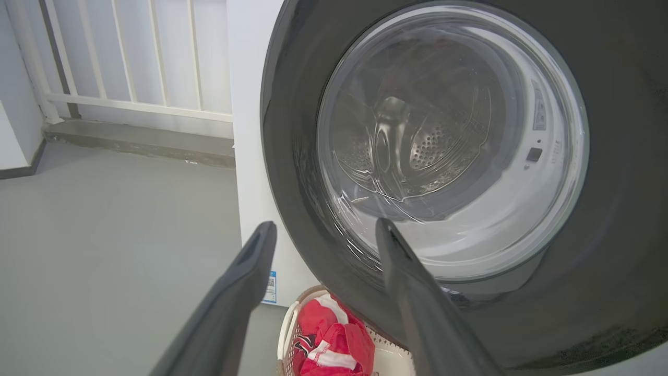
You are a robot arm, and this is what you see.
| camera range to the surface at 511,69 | 34 centimetres |
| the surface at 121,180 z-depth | 101 centimetres |
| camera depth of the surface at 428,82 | 37 centimetres |
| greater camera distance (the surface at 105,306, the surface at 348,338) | the surface at 105,306 |
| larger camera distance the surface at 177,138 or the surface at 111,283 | the surface at 177,138 |
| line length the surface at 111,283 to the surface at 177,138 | 82 centimetres |
